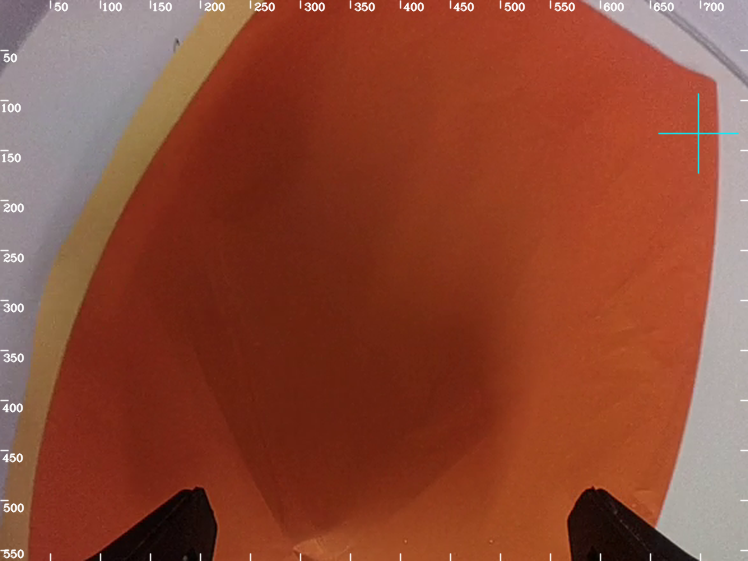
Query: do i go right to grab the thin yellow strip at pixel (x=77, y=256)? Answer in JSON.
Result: {"answer": false}
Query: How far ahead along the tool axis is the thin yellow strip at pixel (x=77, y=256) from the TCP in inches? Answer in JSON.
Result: {"answer_in": 2.5}
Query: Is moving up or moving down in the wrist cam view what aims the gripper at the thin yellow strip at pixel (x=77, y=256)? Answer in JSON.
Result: {"answer": "up"}
